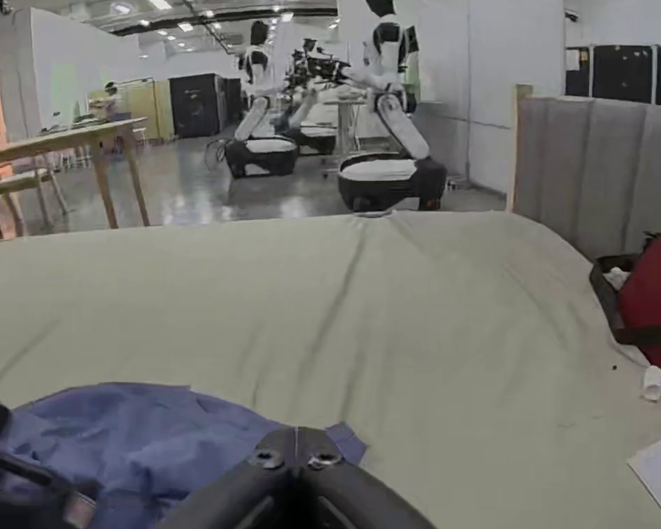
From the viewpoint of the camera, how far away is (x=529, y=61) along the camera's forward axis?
2.263 m

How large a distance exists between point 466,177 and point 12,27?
744.2 centimetres

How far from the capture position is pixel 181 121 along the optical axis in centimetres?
726.2

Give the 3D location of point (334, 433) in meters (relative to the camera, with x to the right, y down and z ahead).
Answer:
(0.006, 0.177, 0.394)

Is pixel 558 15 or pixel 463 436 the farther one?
pixel 558 15

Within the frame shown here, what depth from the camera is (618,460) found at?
0.324m

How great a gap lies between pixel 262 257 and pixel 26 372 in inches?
20.21

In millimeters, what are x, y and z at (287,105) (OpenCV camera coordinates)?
(-527, -2043, 4813)

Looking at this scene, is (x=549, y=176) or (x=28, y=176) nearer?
(x=549, y=176)

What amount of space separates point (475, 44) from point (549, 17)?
2.603 feet

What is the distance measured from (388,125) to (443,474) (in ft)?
7.819

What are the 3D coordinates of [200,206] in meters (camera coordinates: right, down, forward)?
(-1.053, -0.477, 3.080)

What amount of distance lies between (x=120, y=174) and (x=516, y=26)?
488.5 cm

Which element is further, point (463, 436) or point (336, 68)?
point (336, 68)

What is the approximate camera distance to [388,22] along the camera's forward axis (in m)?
2.077

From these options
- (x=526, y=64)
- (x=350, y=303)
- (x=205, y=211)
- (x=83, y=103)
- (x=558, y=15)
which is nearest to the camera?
(x=350, y=303)

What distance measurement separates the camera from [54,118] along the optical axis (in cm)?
563.4

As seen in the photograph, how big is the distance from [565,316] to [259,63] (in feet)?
11.535

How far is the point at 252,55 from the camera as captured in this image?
3.281 metres

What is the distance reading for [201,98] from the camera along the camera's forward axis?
7123 millimetres

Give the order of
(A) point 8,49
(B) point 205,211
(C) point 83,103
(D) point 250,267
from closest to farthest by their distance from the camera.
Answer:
(D) point 250,267 < (B) point 205,211 < (A) point 8,49 < (C) point 83,103

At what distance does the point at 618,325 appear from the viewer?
1.723ft

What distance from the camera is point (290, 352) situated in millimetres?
526
